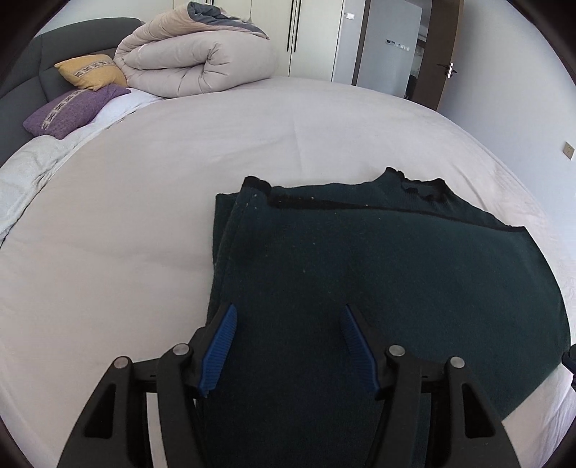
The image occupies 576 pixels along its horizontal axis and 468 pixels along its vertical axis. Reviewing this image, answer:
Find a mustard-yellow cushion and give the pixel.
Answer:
(92, 72)

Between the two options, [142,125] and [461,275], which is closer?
[461,275]

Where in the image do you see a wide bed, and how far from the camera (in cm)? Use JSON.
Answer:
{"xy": [151, 223], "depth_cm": 18.7}

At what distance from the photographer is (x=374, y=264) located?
0.135 m

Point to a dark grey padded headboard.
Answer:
(25, 79)

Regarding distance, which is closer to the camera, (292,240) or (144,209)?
(292,240)

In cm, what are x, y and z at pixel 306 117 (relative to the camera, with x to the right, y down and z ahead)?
(4.1, -27.4, 40.4)

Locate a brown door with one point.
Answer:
(445, 54)

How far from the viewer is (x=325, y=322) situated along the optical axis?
4.48 inches

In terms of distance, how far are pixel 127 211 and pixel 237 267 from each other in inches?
6.78

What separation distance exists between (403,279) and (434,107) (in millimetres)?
2196

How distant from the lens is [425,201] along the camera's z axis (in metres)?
0.223

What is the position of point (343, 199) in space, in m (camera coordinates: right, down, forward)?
(0.053, -0.047, 0.200)

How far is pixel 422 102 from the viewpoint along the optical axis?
154.9 cm

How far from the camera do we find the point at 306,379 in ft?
0.296

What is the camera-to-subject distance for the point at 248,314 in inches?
4.26

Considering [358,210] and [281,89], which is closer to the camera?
[358,210]

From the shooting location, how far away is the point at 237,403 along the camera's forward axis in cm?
8.4

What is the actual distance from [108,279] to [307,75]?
2.085m

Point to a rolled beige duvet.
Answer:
(198, 65)

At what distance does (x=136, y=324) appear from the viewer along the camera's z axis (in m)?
0.124

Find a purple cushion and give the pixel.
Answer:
(72,110)

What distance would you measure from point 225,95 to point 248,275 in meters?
0.677
